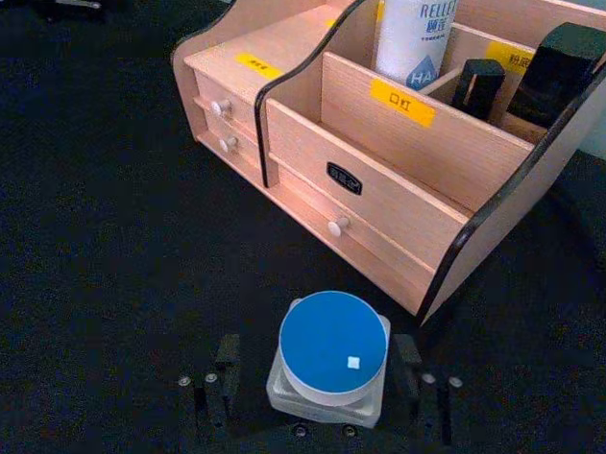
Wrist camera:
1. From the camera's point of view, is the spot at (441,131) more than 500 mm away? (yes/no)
no
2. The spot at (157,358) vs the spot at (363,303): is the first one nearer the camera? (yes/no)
no
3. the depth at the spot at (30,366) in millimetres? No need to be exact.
237
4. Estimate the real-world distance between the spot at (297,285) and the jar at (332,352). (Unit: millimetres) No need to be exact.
102
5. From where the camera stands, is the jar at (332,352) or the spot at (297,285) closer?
jar at (332,352)
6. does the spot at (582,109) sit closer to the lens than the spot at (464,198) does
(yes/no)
yes
